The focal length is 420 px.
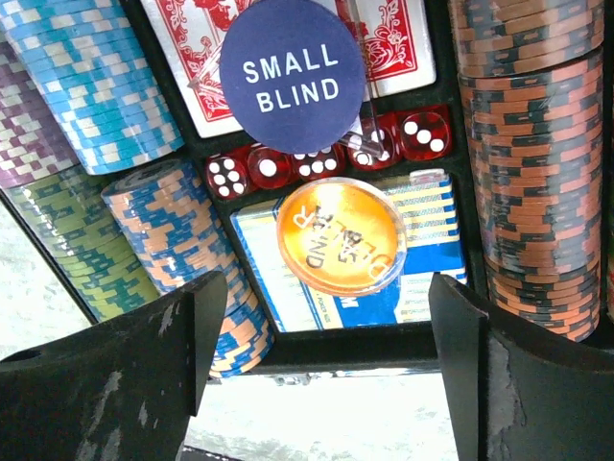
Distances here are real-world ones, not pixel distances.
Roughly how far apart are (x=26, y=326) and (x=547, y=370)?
1.131 feet

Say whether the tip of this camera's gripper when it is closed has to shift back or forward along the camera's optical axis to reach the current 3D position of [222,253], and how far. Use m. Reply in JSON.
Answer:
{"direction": "forward", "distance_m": 0.033}

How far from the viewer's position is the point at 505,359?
3.02 inches

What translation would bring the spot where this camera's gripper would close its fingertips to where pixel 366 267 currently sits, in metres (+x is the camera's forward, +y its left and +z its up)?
(0.014, -0.016, 0.003)

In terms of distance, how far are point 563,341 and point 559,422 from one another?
0.093ft

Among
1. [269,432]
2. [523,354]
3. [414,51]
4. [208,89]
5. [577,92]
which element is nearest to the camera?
[523,354]

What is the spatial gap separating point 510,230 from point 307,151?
7.2 centimetres

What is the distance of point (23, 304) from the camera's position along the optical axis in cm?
29.8

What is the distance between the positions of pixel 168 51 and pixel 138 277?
0.330ft

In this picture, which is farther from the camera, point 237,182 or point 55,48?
point 237,182

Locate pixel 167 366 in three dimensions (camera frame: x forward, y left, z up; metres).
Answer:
(0.104, 0.034, -0.033)

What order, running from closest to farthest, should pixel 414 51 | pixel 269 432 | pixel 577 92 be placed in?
pixel 577 92 < pixel 414 51 < pixel 269 432

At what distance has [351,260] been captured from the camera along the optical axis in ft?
0.54

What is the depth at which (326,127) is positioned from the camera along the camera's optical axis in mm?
135

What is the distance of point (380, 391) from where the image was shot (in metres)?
0.25

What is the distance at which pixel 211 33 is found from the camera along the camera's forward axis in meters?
0.14

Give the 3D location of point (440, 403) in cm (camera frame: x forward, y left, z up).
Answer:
(24.6, -8.1, -10.5)

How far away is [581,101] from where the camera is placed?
10.6 centimetres

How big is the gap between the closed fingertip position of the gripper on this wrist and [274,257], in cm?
3.9

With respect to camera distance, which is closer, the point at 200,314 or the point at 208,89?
the point at 200,314

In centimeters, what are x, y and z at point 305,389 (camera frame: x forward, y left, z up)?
(27.0, 0.0, -10.2)

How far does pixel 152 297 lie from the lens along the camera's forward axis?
20.3 cm

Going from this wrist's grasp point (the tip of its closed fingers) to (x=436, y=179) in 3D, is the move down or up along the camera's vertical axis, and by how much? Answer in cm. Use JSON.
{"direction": "up", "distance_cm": 3.6}

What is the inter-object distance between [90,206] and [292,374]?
119mm

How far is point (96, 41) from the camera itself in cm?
13.9

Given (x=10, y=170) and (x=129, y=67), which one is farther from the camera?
(x=10, y=170)
